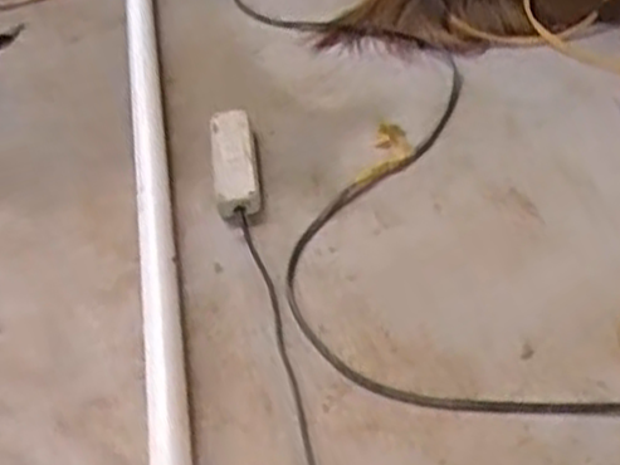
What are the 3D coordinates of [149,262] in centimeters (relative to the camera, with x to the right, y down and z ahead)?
(-15.0, 2.8, 90.9)

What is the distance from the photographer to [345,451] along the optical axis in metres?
0.747

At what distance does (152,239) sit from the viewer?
0.926 metres

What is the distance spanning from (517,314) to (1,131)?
66.5 centimetres

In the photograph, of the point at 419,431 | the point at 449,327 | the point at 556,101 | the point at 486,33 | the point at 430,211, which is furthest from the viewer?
the point at 486,33

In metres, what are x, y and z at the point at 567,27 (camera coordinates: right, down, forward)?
(0.304, -0.242, 1.153)

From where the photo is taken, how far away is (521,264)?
34.70 inches

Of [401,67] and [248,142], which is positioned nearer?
[248,142]

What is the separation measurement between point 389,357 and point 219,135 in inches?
13.46

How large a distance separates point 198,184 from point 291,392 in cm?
28.8

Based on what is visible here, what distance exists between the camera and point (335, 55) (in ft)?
3.793

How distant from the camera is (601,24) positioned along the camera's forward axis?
113.1 centimetres

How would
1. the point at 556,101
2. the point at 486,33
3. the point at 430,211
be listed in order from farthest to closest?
the point at 486,33
the point at 556,101
the point at 430,211

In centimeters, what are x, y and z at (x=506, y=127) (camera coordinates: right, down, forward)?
(20.7, -11.0, 102.4)

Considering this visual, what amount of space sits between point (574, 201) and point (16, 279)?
53.6cm

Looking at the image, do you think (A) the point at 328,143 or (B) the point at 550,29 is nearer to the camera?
(A) the point at 328,143

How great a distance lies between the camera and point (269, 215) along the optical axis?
94.4 cm

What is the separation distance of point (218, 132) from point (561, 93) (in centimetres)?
37.0

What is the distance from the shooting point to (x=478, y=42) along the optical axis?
1.147 m

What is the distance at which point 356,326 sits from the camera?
84.6cm

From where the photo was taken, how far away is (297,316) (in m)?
0.853

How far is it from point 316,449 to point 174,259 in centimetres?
25.0
